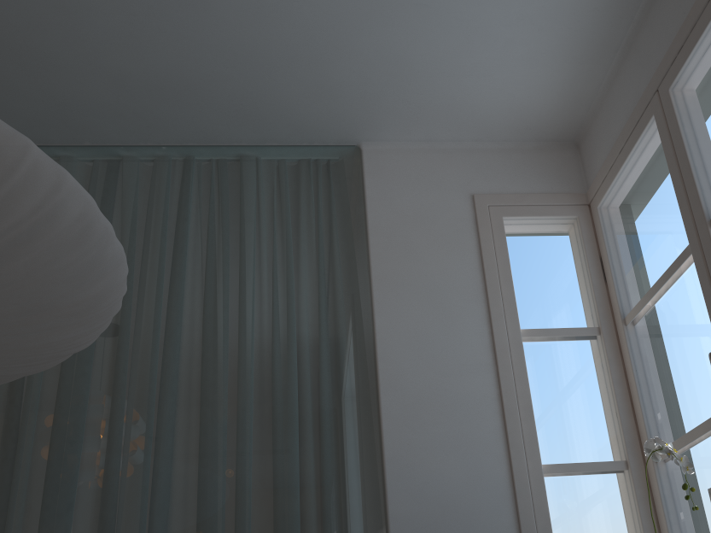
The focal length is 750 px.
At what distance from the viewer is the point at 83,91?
2.91 m

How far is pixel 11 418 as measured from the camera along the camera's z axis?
261 cm

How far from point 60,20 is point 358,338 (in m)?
1.48

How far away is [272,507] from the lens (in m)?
2.50

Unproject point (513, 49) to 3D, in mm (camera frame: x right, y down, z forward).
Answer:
(580, -791, 2818)

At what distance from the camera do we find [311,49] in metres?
2.77

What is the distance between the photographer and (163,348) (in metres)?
2.76

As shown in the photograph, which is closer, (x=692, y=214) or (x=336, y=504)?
(x=692, y=214)

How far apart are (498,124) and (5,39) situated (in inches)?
73.1

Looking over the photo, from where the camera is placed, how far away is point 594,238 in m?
3.09

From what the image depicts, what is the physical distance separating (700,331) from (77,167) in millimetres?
26399

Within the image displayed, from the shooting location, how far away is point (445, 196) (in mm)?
3156

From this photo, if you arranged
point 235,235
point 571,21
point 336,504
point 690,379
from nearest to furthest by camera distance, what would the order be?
point 336,504 < point 571,21 < point 235,235 < point 690,379

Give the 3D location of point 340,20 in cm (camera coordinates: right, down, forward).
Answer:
(-5, -84, 267)

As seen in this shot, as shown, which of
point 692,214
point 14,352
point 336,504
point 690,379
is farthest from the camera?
point 690,379

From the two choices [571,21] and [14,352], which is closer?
[14,352]

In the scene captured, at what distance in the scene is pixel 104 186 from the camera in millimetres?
3087

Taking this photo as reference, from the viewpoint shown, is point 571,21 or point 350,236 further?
point 350,236

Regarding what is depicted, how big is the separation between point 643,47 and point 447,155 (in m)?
0.90

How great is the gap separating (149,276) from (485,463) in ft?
4.69

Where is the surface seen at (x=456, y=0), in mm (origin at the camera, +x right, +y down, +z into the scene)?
(341, -893, 2610)

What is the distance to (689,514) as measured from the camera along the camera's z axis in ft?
106

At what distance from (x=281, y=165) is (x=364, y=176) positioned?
35 cm
